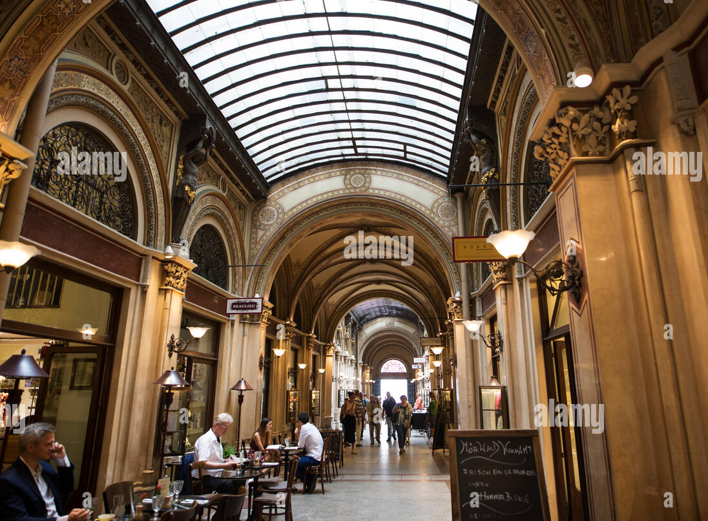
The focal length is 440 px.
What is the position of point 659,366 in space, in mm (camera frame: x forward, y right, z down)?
(2845, 2088, 726)

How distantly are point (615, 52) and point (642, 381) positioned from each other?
106 inches

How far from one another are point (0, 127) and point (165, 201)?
11.9ft

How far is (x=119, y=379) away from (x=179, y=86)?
16.6 ft

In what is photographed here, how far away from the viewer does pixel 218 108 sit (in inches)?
369

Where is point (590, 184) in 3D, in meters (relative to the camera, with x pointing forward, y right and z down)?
(3.38, 1.87, -0.60)

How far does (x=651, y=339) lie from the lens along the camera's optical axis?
293 cm

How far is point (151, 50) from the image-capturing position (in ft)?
23.8

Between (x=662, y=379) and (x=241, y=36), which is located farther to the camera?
(x=241, y=36)

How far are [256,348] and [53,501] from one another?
852 cm

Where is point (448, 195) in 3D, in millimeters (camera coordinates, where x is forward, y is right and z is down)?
(11792, 2575, -1743)

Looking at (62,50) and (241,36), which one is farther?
(241,36)

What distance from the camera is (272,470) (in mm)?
9191

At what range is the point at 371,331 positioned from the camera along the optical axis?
3697 centimetres

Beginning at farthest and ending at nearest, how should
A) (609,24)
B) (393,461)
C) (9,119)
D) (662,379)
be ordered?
1. (393,461)
2. (9,119)
3. (609,24)
4. (662,379)

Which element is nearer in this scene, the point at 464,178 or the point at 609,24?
the point at 609,24

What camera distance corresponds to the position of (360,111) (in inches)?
414

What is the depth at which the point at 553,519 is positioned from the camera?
18.1 feet

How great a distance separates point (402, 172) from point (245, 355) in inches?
258

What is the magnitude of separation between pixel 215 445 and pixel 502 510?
4.08 m

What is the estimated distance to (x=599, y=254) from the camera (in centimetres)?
320

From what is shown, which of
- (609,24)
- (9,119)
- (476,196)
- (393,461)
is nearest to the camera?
(609,24)

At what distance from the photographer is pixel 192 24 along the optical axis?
740 centimetres
